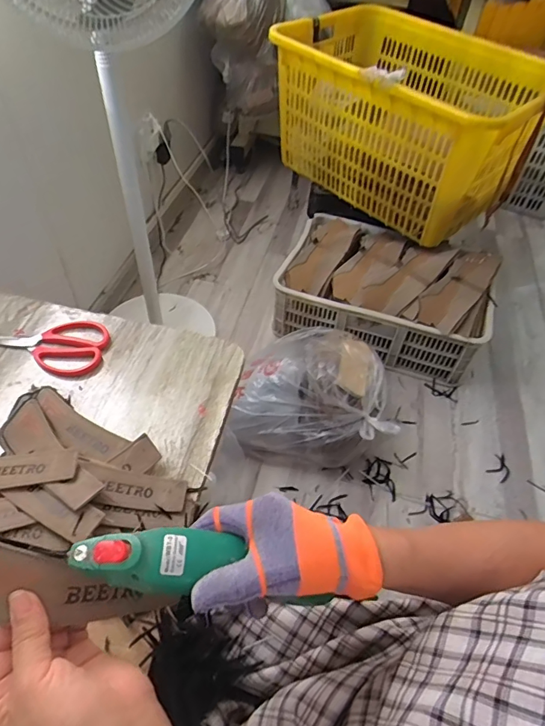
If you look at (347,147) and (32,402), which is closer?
(32,402)

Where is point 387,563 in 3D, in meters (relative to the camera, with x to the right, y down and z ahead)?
(0.087, 0.152, 0.345)

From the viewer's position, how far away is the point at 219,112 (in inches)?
79.92

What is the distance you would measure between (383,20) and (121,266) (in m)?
1.37

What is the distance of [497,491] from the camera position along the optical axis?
1171 millimetres

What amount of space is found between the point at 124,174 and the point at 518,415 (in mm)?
1242

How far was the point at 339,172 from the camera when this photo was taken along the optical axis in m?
1.45

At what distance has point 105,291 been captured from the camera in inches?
60.37

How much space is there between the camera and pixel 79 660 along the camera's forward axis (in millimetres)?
314

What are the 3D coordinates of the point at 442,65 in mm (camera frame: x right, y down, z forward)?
(563, -985, 1510)

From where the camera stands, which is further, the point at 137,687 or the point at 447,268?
the point at 447,268

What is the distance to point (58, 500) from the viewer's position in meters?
0.48

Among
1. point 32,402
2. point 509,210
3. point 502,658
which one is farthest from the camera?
point 509,210

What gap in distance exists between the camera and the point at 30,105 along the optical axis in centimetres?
93.9

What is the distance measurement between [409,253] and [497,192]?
322mm

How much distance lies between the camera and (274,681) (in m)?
0.45

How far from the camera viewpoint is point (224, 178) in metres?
2.21

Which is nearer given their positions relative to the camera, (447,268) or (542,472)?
(542,472)

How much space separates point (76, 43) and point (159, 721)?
105.7 cm

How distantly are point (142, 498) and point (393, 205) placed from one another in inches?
45.55

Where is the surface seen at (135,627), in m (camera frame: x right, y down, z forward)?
(-0.130, 0.250, 0.432)

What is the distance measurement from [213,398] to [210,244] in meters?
1.31

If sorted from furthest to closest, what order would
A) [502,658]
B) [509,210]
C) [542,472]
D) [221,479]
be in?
[509,210]
[542,472]
[221,479]
[502,658]
